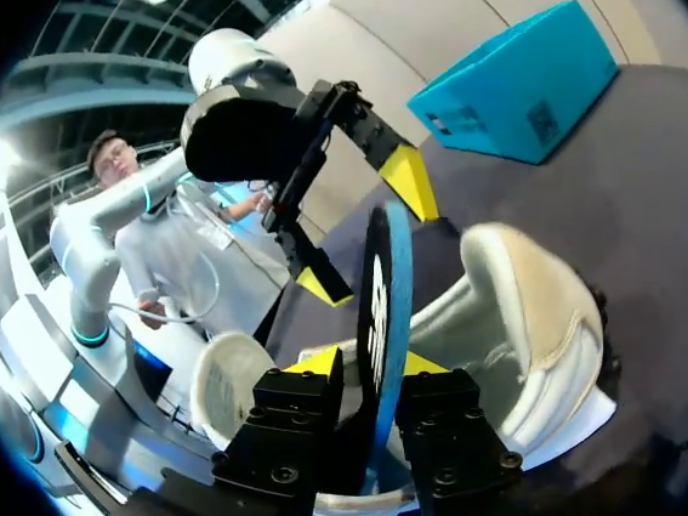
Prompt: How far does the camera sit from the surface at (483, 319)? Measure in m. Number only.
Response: 0.109

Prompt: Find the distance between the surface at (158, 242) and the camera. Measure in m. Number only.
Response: 0.672

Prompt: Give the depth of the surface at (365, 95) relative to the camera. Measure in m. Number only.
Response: 1.355

